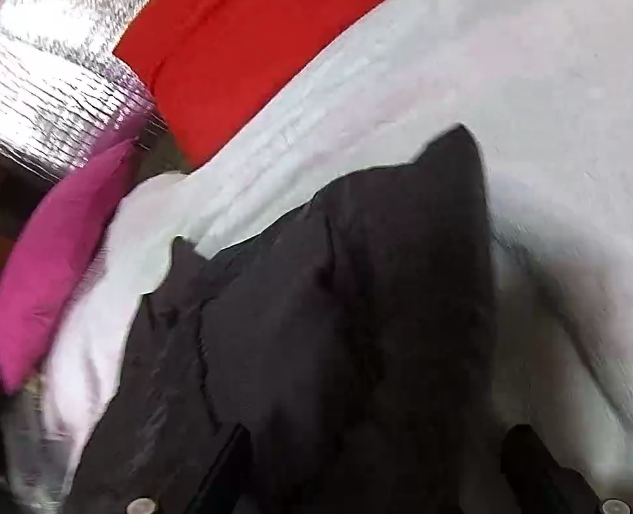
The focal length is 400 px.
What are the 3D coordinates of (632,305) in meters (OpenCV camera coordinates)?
(0.097, 0.011, 0.095)

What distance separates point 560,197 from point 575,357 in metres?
0.06

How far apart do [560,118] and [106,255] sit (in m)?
0.53

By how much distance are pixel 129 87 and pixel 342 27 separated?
1.600 feet

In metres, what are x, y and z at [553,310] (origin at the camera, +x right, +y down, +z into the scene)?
(0.078, 0.016, 0.116)

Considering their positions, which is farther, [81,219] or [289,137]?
[81,219]

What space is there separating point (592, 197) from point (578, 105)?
55mm

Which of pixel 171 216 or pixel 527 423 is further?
pixel 171 216

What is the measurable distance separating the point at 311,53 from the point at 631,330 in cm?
49.5

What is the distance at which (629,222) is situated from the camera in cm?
10.8

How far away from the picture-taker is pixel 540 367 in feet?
0.36

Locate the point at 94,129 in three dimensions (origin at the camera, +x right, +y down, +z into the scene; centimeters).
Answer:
(-49.2, -29.4, 75.5)

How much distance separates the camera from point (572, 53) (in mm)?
161

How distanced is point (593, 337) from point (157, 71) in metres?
0.70

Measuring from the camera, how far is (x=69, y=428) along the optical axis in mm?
580

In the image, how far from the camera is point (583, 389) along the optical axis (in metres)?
0.10

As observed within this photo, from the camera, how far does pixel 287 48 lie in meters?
0.49

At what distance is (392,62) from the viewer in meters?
0.29

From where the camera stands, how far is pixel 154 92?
61.4cm

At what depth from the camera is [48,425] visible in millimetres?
582

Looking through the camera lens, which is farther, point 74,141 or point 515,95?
point 74,141

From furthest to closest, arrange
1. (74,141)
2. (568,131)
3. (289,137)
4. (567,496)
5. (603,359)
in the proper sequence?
(74,141), (289,137), (568,131), (603,359), (567,496)

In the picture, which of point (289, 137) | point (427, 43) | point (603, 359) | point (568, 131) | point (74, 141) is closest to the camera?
point (603, 359)
